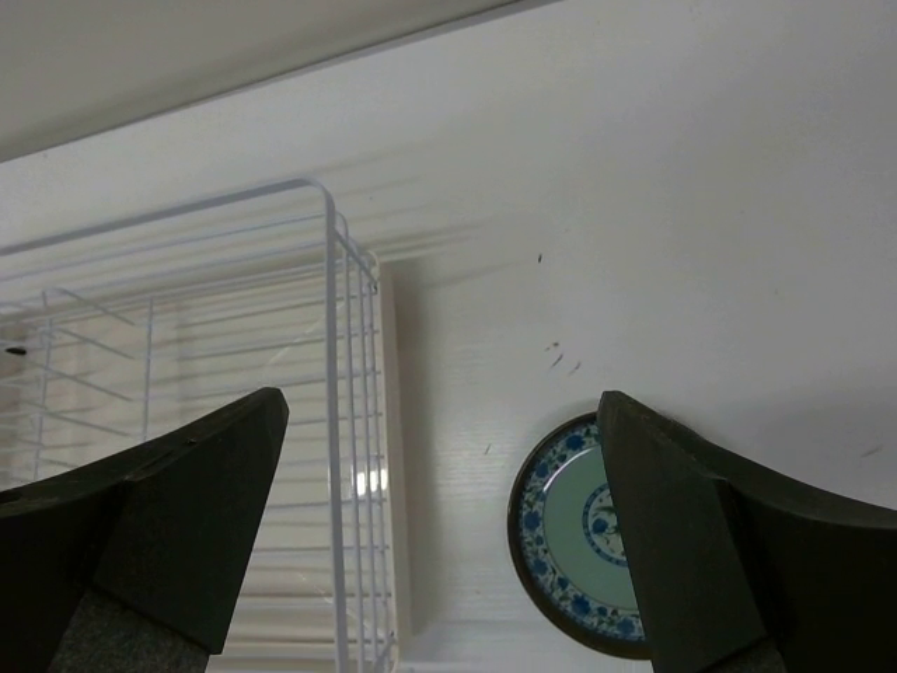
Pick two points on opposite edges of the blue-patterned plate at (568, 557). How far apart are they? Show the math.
Real size ≈ 12.9 cm
Opposite edges: (543, 440), (590, 647)
Size in the image = sqrt((590 - 543)^2 + (647 - 440)^2) = 212 px
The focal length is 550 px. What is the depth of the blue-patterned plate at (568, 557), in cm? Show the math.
Distance = focal length * real size / size in the image = 550 * 12.9 / 212 = 33.5 cm
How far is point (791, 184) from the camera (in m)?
0.374
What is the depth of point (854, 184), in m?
0.363
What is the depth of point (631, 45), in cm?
42.6
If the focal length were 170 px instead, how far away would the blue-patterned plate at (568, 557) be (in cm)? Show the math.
Distance = focal length * real size / size in the image = 170 * 12.9 / 212 = 10.3 cm
